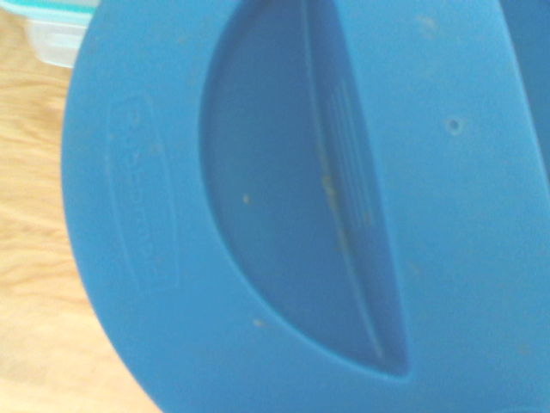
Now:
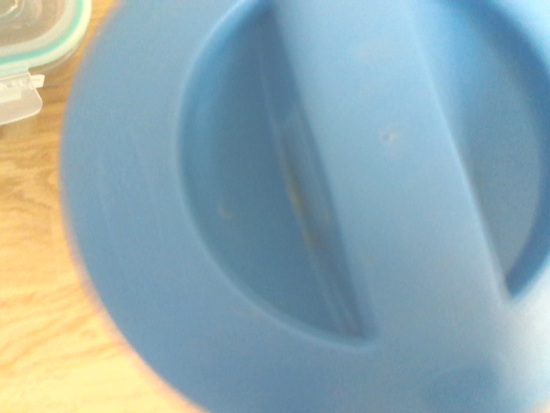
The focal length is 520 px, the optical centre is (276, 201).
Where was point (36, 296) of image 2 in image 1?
[56, 233]
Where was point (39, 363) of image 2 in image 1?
[36, 294]
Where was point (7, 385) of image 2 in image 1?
[1, 303]
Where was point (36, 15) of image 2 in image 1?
out of view
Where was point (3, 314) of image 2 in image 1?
[22, 238]
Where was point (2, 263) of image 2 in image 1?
[38, 192]
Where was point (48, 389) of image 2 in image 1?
[35, 320]
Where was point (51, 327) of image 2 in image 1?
[59, 266]
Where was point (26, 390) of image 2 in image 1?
[16, 313]
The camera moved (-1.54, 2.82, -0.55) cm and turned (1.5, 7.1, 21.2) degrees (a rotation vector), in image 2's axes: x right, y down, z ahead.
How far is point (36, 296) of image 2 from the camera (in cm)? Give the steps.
In image 1: (56, 233)
Lens distortion: small
With the camera's turn undone = (56, 233) rotated by (-1.5, -7.1, -21.2) degrees = (7, 344)
Parallax in y = 344 - 296 = 48 px
Pixels from centre = 344 - 201 = 143 px
Depth = (focal length * move down - pixels from centre * move ahead) / parallax = (520 * 2.82 - 143 * (-0.55)) / 48 = (1466.4 - (-78.65)) / 48 = 1545.05 / 48 = 32.2 cm
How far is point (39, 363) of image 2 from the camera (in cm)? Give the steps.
In image 1: (36, 294)
Lens distortion: small
With the camera's turn undone = (36, 294) rotated by (-1.5, -7.1, -21.2) degrees = (10, 413)
Parallax in y = 413 - 363 = 50 px
Pixels from centre = 413 - 201 = 212 px
Depth = (focal length * move down - pixels from centre * move ahead) / parallax = (520 * 2.82 - 212 * (-0.55)) / 50 = (1466.4 - (-116.6)) / 50 = 1583 / 50 = 31.7 cm
